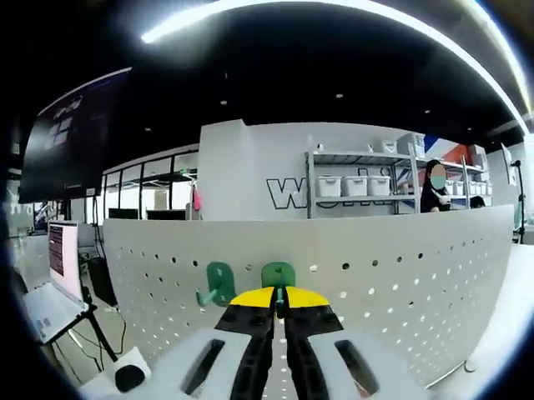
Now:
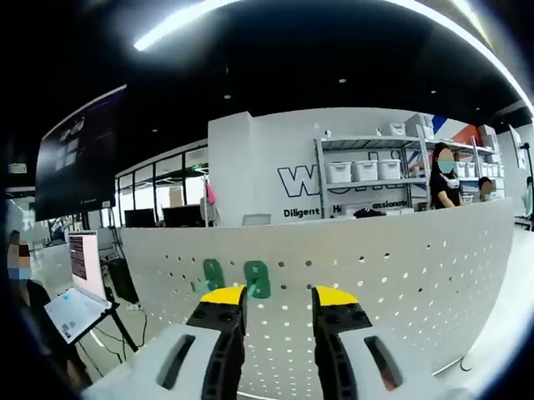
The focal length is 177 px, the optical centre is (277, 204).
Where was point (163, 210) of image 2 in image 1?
[148, 212]
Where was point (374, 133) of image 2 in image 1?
[366, 149]
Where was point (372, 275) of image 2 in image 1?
[406, 273]
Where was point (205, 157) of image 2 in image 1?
[195, 162]
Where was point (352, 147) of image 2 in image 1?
[343, 162]
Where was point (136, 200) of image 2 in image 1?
[121, 199]
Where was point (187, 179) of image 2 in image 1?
[174, 183]
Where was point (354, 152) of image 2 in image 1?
[344, 168]
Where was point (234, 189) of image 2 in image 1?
[222, 197]
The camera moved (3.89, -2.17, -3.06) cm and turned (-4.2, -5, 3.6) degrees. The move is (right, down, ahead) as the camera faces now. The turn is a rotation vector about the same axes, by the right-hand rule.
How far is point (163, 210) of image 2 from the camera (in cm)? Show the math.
Match in image 1: (148, 212)
Lens distortion: too large to triangulate
Estimated depth ≈ 321.8 cm
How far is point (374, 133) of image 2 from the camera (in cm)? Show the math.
Match in image 1: (366, 149)
Lens distortion: too large to triangulate
Estimated depth ≈ 235.8 cm
